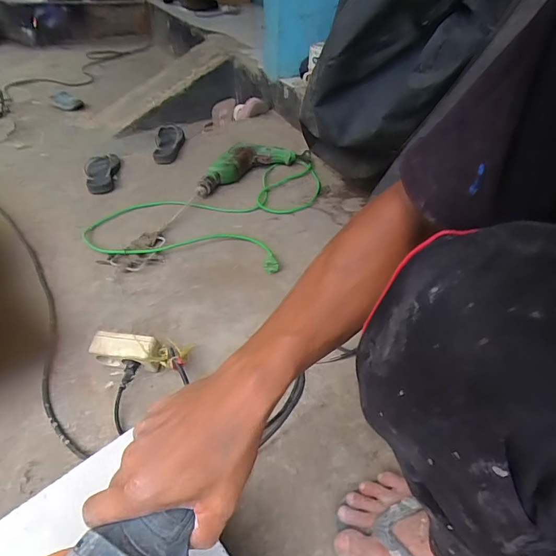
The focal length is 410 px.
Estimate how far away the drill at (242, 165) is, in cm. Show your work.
Opposite edges: (196, 193), (310, 156)
Actual size: about 33.4 cm
Size in pixels = sqrt((310 - 196)^2 + (193 - 156)^2) = 120 px
Depth = focal length * actual size / size in pixels = 410 * 33.4 / 120 = 114.1 cm
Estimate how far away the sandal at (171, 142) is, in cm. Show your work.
Opposite edges: (169, 124), (169, 164)
Actual size: about 12.6 cm
Size in pixels = 164 - 124 = 40 px
Depth = focal length * actual size / size in pixels = 410 * 12.6 / 40 = 129.2 cm
